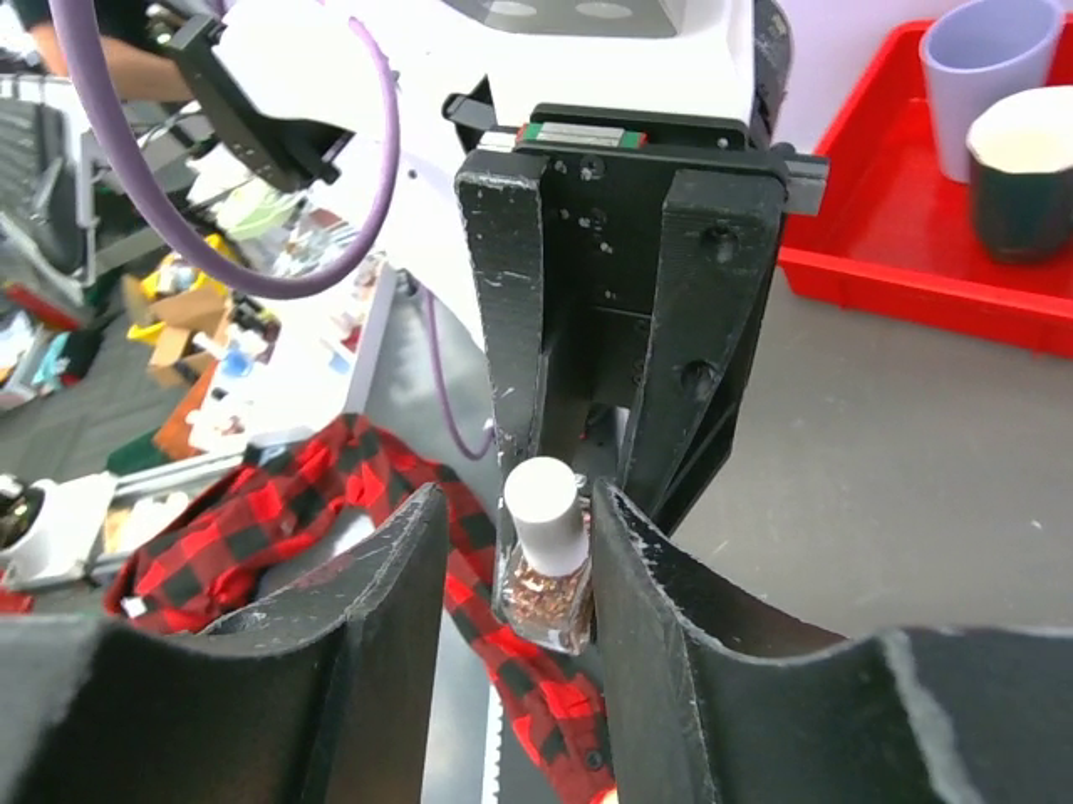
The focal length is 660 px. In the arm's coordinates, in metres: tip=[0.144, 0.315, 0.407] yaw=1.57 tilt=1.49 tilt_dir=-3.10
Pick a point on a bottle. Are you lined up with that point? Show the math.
Bottle: pixel (545, 590)
Spot straight below the gripper: (520, 496)
Offset right in the image ≈ -0.005 m, ignoring height (the point only appears right of the landing spot because of the viewpoint)
Offset up in the image ≈ -0.014 m
Image right, in the arm's axes = (cos(yaw), sin(yaw)) = (cos(1.57), sin(1.57)) = (0.001, 1.000)
Image up, in the arm's axes = (-sin(yaw), cos(yaw)) = (-1.000, 0.001)
Move = offset right × image right + offset up × image up = -0.005 × (0.001, 1.000) + (-0.014) × (-1.000, 0.001) = (0.014, -0.005) m
New position = tip + move = (0.144, 0.315) + (0.014, -0.005) = (0.158, 0.310) m
Length of the move = √(0.014² + (-0.005)²) = 0.015 m
Lined up (within 0.02 m)? 0.015 < 0.02, so yes
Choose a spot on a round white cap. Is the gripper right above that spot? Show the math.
Round white cap: pixel (542, 501)
Spot straight below the gripper: (520, 496)
Offset right in the image ≈ 0.009 m
Offset up in the image ≈ -0.007 m
Image right, in the arm's axes = (cos(yaw), sin(yaw)) = (cos(1.57), sin(1.57)) = (0.001, 1.000)
Image up, in the arm's axes = (-sin(yaw), cos(yaw)) = (-1.000, 0.001)
Move = offset right × image right + offset up × image up = 0.009 × (0.001, 1.000) + (-0.007) × (-1.000, 0.001) = (0.007, 0.009) m
New position = tip + move = (0.144, 0.315) + (0.007, 0.009) = (0.151, 0.324) m
Length of the move = √(0.007² + 0.009²) = 0.011 m
Lined up (within 0.02 m)? 0.011 < 0.02, so yes
